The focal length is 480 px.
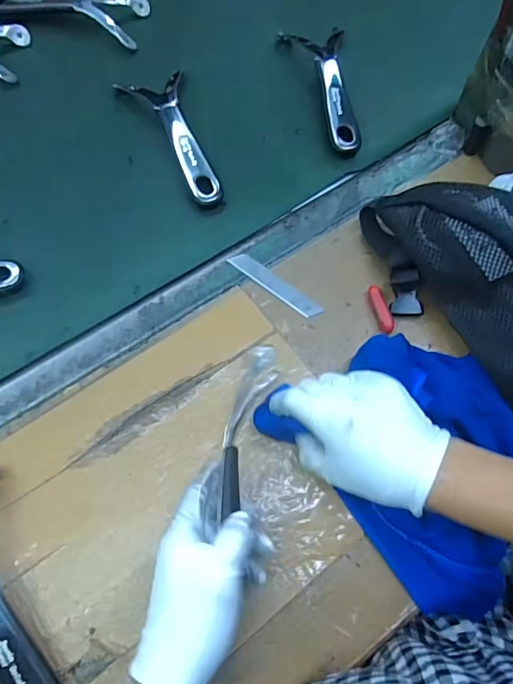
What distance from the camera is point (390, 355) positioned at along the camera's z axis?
0.397 metres

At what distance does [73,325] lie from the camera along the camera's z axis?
44.3 cm

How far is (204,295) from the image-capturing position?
1.519 ft

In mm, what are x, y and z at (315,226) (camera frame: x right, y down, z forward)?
(62, -121, 502)

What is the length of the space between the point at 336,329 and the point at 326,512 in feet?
0.548

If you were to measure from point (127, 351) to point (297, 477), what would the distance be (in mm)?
191

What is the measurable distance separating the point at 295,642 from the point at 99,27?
686mm

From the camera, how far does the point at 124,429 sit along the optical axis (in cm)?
41.2

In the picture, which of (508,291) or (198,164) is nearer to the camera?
(508,291)

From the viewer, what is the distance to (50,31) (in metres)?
0.586

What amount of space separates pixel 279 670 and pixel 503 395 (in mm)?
284

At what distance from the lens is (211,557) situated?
306mm

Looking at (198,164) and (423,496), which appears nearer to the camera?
(423,496)

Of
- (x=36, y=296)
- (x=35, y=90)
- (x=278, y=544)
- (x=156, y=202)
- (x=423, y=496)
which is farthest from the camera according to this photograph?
(x=35, y=90)

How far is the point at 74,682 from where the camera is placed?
0.345 m

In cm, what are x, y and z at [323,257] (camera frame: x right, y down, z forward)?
(6.8, -8.6, 48.7)

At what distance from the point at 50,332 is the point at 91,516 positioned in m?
0.170

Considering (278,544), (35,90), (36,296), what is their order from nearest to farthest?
1. (278,544)
2. (36,296)
3. (35,90)

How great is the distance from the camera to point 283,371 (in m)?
0.442

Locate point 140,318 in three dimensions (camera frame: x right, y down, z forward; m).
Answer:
(-0.109, -0.022, 0.450)

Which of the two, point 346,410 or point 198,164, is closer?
point 346,410

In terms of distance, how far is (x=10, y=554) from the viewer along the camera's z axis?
0.370 metres

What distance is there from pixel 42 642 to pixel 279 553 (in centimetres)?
18.7
